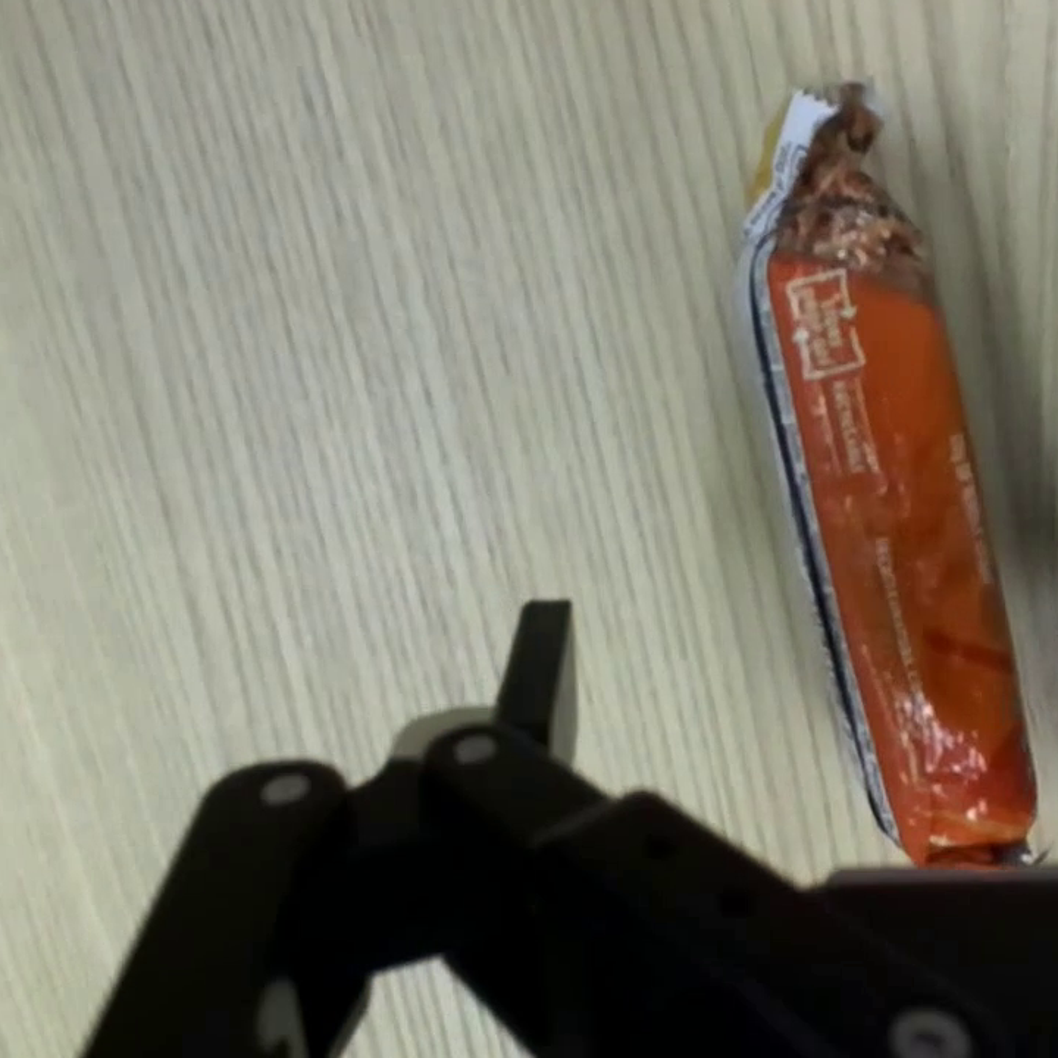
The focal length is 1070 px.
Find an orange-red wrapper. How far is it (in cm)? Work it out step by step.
Position in the image: (838, 310)
Edges: (784, 504), (974, 461)
Apparent size = √((974 − 784)² + (504 − 461)²) = 195 px
True size ≈ 2.8 cm
Depth = focal length × true size ÷ apparent size = 1070 × 2.8 ÷ 195 = 15.4 cm
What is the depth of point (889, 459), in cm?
15.2
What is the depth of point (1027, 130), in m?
0.177
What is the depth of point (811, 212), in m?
0.145
